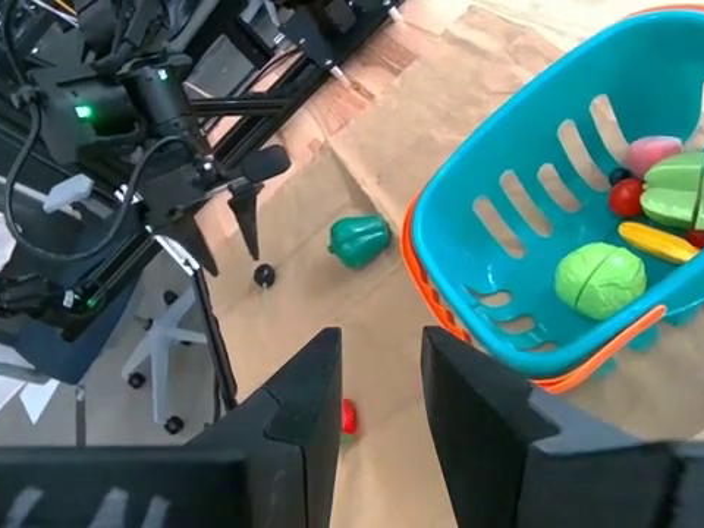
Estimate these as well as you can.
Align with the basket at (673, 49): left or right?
right
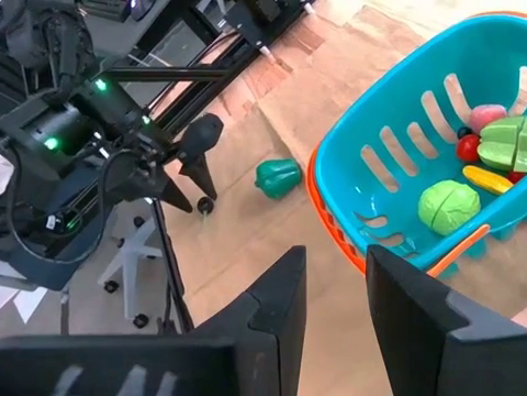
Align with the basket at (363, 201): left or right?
right
